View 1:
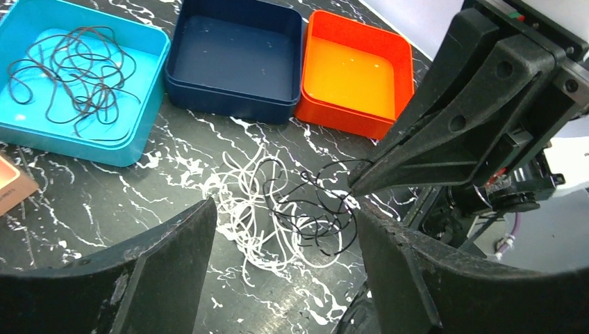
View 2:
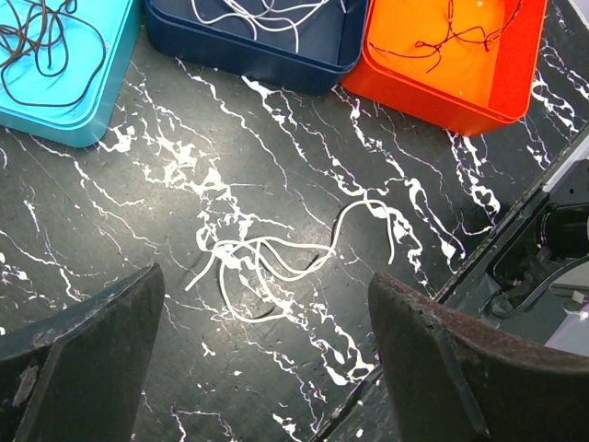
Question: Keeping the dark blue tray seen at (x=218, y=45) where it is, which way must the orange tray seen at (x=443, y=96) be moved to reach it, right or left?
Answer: left

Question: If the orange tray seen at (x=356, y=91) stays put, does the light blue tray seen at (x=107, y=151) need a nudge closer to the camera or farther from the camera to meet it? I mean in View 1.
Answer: farther

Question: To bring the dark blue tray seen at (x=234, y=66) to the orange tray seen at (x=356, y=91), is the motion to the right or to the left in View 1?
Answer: right

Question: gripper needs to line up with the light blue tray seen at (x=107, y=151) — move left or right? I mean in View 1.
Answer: left

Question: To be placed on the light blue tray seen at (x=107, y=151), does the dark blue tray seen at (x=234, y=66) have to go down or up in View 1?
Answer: down

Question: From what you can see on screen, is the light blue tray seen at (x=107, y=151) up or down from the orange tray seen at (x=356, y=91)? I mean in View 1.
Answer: down

